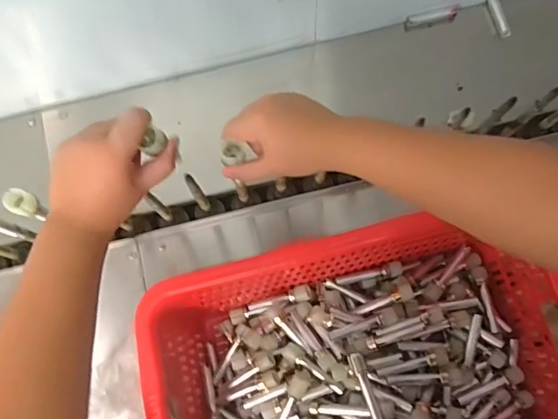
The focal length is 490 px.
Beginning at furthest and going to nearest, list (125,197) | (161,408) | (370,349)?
(370,349)
(161,408)
(125,197)

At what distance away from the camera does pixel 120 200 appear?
407 millimetres

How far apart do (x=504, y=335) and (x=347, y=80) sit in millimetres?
431

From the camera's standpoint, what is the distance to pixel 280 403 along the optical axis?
0.651m

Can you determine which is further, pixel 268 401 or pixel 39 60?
pixel 39 60

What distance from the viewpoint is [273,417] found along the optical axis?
63.7 centimetres

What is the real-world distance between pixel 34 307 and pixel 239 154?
22.7cm

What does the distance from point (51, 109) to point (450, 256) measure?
0.608 m

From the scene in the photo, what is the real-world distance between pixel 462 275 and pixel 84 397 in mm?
548

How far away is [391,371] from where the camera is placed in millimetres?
642

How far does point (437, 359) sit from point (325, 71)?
0.441m

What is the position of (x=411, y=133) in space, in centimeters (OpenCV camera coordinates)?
(10.9, -6.1, 41.6)

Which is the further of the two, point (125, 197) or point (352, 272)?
point (352, 272)

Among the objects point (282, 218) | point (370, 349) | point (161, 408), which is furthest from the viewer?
point (282, 218)

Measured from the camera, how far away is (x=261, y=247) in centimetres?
74.7

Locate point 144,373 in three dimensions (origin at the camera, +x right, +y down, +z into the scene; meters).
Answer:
(-0.164, 0.200, 0.585)

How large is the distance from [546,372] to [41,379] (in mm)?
613

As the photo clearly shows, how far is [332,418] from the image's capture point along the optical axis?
642 mm

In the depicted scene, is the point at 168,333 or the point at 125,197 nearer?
the point at 125,197

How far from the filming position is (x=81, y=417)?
0.372 meters

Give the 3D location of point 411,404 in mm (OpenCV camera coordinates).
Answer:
(174, 256, 633)

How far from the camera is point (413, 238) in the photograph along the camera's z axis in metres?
0.671

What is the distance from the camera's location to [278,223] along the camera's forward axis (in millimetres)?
722
